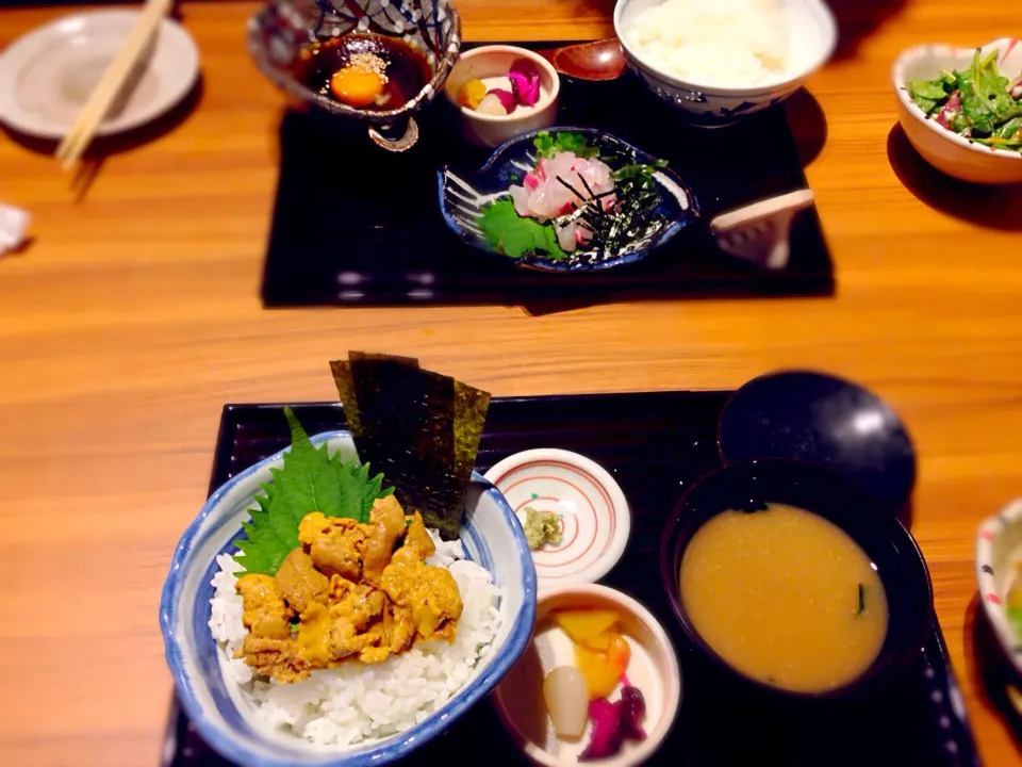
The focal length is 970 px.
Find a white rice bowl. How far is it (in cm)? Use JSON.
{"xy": [355, 682], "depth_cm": 41.8}
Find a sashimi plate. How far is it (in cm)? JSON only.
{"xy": [582, 210], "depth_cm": 60.3}
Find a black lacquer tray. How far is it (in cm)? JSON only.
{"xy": [419, 260], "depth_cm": 60.8}
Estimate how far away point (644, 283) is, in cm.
60.6
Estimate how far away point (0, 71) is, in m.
0.686
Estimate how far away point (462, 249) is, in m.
0.612
